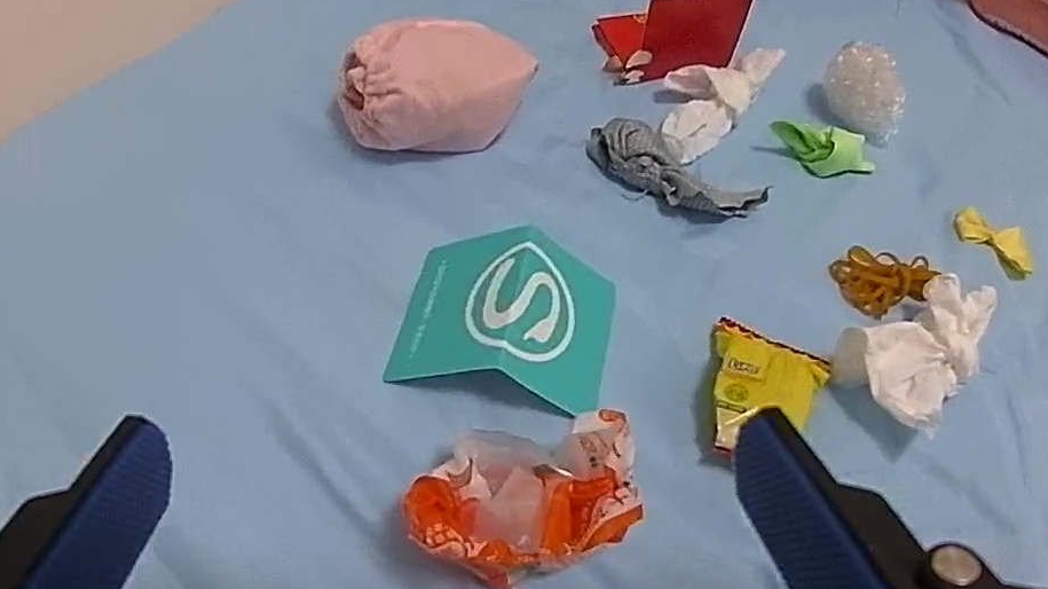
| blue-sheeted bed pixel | (173, 274) |
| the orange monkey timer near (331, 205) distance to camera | not in this picture |
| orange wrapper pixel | (522, 503) |
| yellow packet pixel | (757, 389) |
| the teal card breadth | 11 cm |
